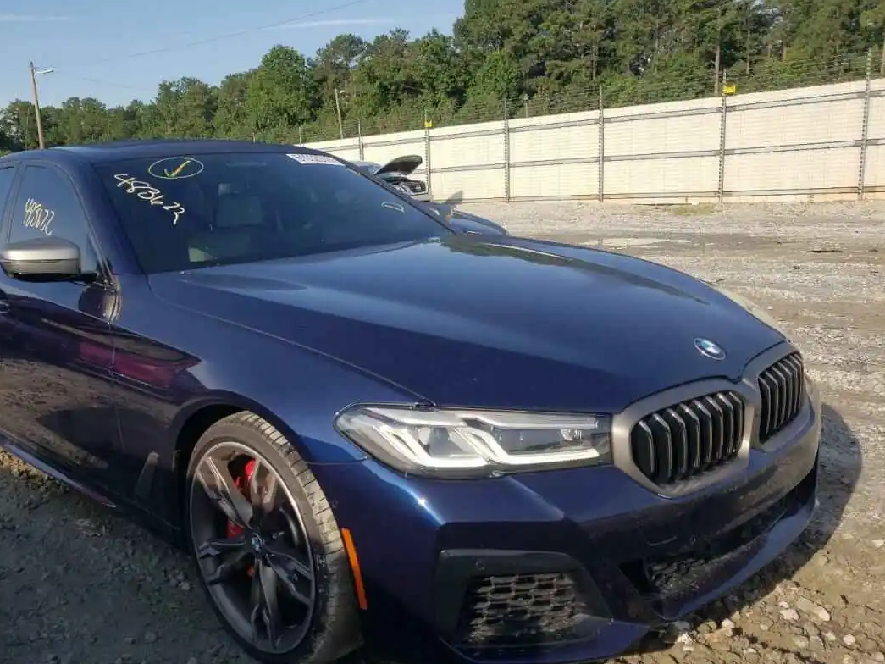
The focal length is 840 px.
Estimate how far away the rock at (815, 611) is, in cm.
270.1
